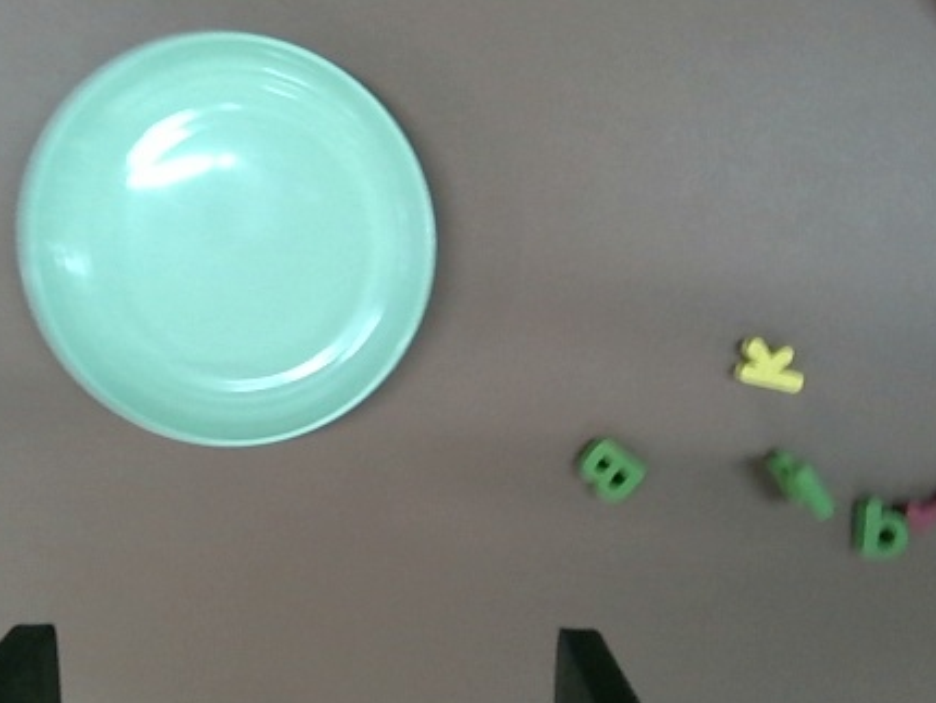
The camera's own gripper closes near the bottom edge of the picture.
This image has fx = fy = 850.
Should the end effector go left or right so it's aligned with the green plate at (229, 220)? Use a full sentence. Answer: To line up with the green plate at (229, 220), the gripper must shift left.
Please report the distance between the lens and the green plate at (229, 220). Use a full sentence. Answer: The range from the camera to the green plate at (229, 220) is 42.6cm.
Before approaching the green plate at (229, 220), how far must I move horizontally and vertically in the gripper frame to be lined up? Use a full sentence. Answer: The in-plane displacement from the gripper axis to the green plate at (229, 220) amounts to 5.6cm left and 10.7cm up.
